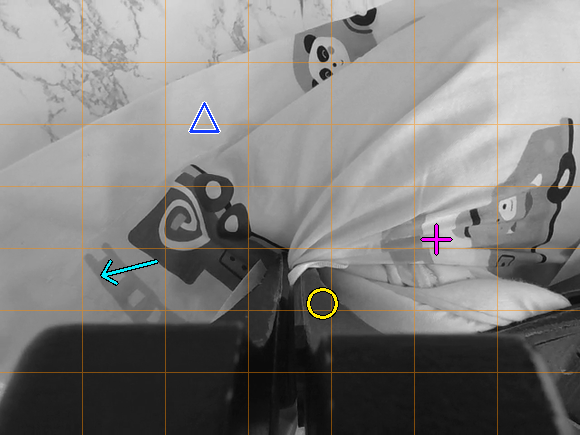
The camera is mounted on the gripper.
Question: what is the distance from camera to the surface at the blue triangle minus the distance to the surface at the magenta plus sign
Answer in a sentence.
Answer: The surface at the blue triangle is farther from the camera than the surface at the magenta plus sign by 4.2 cm.

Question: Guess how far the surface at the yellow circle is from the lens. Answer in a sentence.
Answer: The surface at the yellow circle has a depth from the camera of 9.1 cm.

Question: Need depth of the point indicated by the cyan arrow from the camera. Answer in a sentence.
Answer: The z-distance from the camera to the point indicated by the cyan arrow is 15.6 cm.

